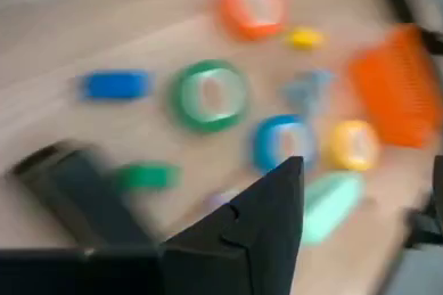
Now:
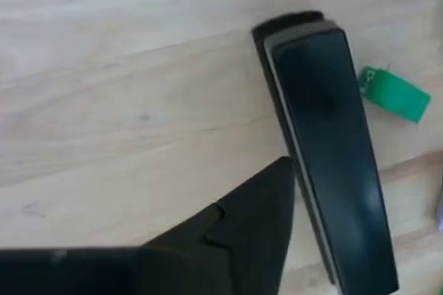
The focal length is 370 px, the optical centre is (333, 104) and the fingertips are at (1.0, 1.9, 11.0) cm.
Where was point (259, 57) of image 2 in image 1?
[18, 187]
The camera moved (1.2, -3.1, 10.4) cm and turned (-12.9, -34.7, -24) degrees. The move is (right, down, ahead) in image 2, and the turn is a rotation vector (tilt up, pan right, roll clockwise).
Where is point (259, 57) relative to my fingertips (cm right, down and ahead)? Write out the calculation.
In image 1: (18, 187)
Lens distortion: small
Without the rotation = (18, 187) rotated by (12.9, 34.7, 24) degrees = (302, 30)
Shift in x = 302 - 259 = 43 px
Pixels from centre = 302 - 333 = -31 px
Depth = (focal length * move right - pixels from centre * move ahead) / shift = (370 * 1.2 - (-31) * 10.4) / 43 = (444 - (-322.4)) / 43 = 766.4 / 43 = 17.8 cm
Right of the camera = (x - centre x) * depth / focal length = (259 - 333) * 17.8 / 370 = -3.6 cm
Down from the camera = (y - centre y) * depth / focal length = (57 - 104) * 17.8 / 370 = -2.3 cm
From the fingertips = (right, down, depth) - fingertips = (-3.6, -2.3, 17.8) - (1.0, 1.9, 11.0) = (-4.6, -4.2, 6.8) cm
Between the fingers? no
